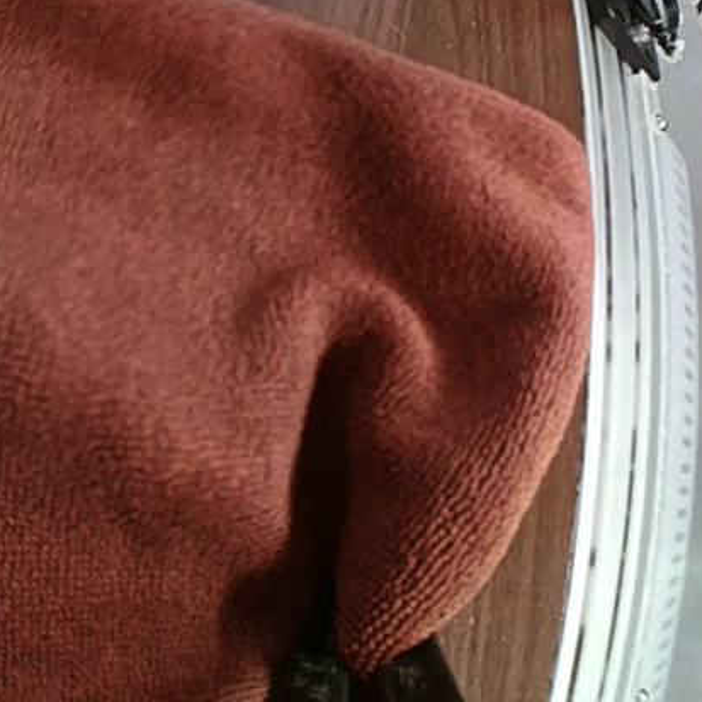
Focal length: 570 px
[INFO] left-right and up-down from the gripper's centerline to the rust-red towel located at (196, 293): left: 2 cm, then up: 6 cm
